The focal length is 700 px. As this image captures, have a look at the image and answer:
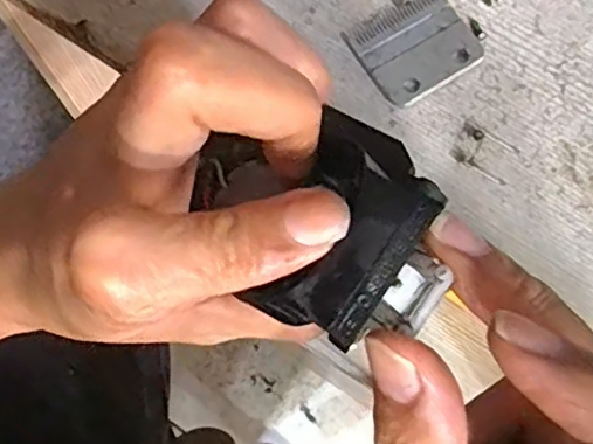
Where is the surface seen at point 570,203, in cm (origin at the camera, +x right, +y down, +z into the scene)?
(10.8, -0.7, 27.5)

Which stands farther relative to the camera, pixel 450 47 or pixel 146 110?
pixel 450 47

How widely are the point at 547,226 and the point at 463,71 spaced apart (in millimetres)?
72

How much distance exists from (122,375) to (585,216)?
0.460m

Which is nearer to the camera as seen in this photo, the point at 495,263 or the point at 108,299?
the point at 108,299

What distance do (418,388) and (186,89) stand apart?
7.9 centimetres

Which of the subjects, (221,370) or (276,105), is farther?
(221,370)

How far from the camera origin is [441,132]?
0.284 meters

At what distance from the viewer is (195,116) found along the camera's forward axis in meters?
0.142

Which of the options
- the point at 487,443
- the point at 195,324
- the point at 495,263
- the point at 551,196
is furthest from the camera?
the point at 551,196

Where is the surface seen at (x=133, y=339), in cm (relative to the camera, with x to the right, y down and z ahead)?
(-5.2, 3.7, 22.3)

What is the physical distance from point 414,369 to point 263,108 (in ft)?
0.211

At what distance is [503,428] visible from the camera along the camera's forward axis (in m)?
0.186

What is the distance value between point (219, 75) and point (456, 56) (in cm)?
17.7

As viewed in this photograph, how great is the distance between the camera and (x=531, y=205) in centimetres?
27.5

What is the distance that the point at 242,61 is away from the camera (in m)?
0.142

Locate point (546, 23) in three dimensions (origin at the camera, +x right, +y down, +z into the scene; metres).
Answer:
(0.107, -0.084, 0.296)

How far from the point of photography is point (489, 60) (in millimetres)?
292

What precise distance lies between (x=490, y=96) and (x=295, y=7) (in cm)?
9.1

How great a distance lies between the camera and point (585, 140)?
0.924 ft

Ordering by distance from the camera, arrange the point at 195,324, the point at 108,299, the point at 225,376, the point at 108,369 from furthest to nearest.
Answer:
the point at 225,376
the point at 108,369
the point at 195,324
the point at 108,299

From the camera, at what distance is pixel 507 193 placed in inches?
10.87

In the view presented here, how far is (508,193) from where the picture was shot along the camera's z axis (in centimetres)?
27.6
